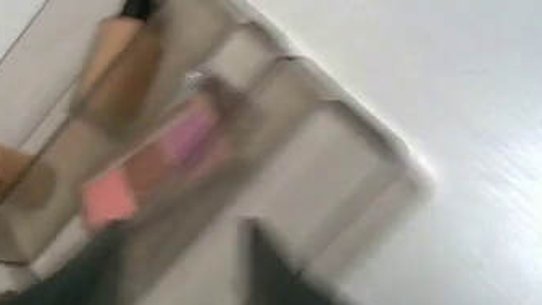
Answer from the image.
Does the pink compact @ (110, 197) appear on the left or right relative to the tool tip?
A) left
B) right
A
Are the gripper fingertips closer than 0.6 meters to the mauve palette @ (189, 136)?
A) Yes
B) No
A
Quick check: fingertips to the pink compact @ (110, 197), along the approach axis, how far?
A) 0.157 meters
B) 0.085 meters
A
